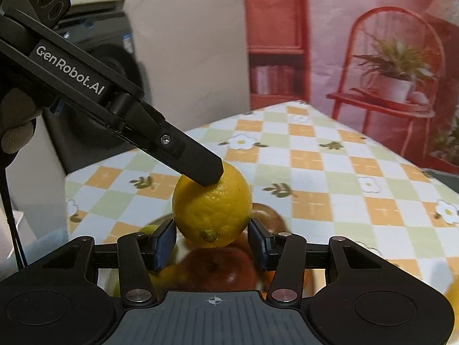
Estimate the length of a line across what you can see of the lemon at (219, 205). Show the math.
Real size ≈ 4.3 cm
Edges: (174, 220), (251, 195)
Size in pixels = √((251 − 174)² + (220 − 195)²) = 81 px
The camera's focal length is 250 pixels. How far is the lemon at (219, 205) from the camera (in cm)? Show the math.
Distance from the camera = focal length × real size / size in pixels = 250 × 4.3 / 81 = 13.3 cm
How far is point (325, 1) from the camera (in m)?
0.582
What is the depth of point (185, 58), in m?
1.134
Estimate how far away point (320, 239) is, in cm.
25.9
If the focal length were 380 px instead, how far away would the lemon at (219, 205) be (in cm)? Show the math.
Distance from the camera = focal length × real size / size in pixels = 380 × 4.3 / 81 = 20.2 cm
